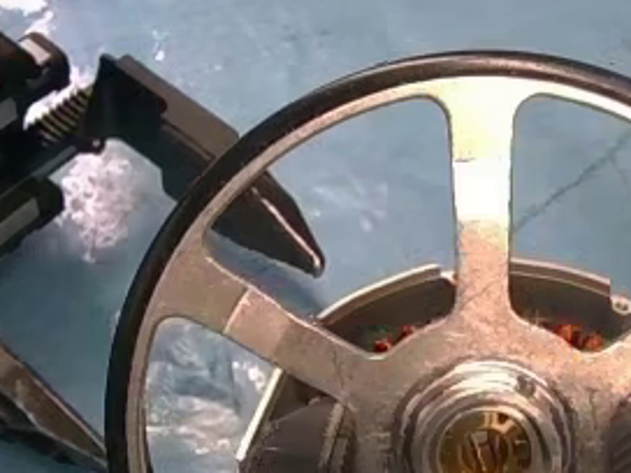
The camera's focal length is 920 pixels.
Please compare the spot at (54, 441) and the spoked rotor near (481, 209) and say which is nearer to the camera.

spoked rotor near (481, 209)

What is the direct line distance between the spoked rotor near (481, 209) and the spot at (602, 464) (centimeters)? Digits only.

3.0

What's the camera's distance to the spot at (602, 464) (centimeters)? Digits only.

9.2

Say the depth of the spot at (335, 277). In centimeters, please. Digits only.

24.7

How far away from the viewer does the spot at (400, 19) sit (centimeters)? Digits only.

32.5

